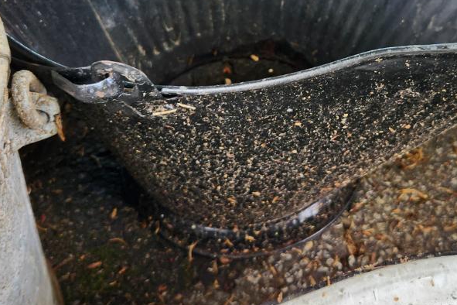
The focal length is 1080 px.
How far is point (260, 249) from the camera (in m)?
0.73
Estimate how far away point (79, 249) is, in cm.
73.5
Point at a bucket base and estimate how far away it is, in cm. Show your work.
Location: (254, 235)
Edge pixels: (160, 234), (347, 208)
Apparent size = sqrt((347 - 160)^2 + (234 - 208)^2) = 189 px
Real size: about 12.9 cm
Depth = focal length * real size / apparent size = 1080 * 12.9 / 189 = 73.7 cm
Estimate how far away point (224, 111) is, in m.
0.57
